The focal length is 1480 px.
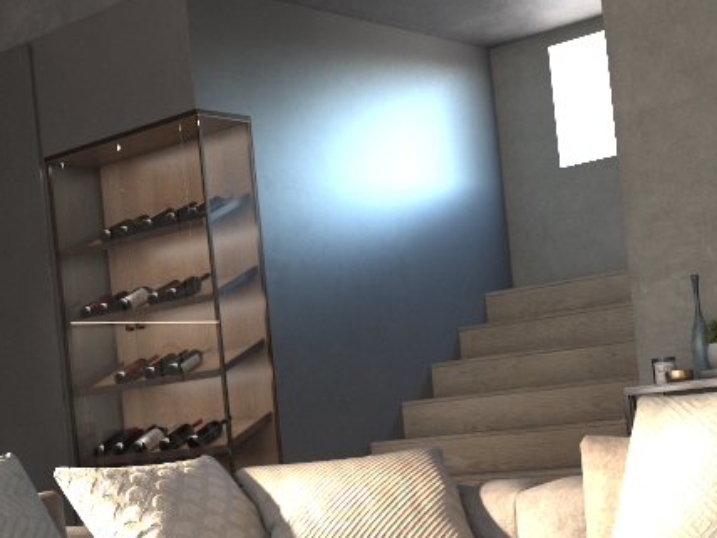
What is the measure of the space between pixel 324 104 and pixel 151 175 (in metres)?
0.99

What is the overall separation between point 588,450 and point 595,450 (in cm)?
2

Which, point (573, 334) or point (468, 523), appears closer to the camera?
point (468, 523)

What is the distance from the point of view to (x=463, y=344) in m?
7.72

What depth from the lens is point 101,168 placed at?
6.75 metres

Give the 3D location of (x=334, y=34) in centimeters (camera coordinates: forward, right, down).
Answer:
(725, -13, -111)

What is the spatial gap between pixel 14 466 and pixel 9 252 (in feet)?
14.2

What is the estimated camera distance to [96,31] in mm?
6766

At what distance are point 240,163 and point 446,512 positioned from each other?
11.1 ft

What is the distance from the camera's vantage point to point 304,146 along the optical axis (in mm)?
6938

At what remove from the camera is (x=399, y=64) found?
7.65 meters

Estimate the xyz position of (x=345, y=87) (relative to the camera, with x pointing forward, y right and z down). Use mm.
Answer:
(7265, -71, -856)

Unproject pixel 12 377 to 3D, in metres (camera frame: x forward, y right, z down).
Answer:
(7.06, -1.68, 0.52)

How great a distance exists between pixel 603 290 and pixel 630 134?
5.59ft

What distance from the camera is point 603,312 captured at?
7258 millimetres

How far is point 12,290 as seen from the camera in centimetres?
707

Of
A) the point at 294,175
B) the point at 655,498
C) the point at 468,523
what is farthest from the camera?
the point at 294,175

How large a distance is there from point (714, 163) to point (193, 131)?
211 centimetres

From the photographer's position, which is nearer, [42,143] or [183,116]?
[183,116]

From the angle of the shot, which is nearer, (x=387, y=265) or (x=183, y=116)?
(x=183, y=116)

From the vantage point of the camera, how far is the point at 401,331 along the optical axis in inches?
289

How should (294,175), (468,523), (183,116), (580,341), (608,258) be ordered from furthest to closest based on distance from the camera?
(608,258)
(580,341)
(294,175)
(183,116)
(468,523)

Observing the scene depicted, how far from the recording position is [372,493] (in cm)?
342
